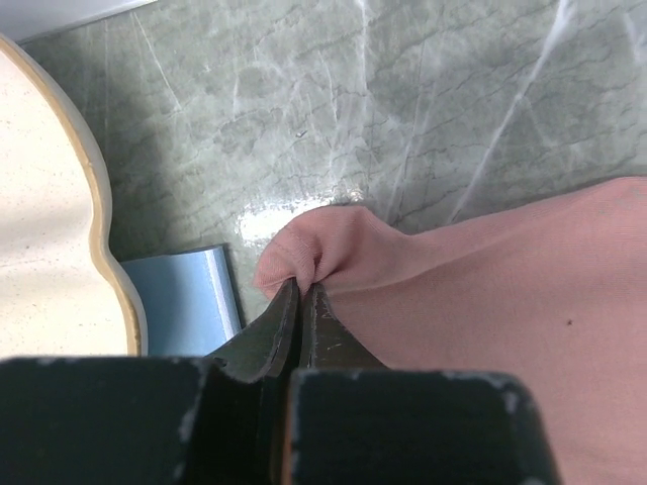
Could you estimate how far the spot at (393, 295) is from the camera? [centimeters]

~14.9 centimeters

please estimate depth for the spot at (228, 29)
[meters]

~0.146 meters

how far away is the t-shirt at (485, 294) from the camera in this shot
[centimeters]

~14.4 centimeters

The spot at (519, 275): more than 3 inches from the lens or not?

yes

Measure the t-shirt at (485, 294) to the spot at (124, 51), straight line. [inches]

~6.5 inches

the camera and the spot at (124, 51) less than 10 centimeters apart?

no

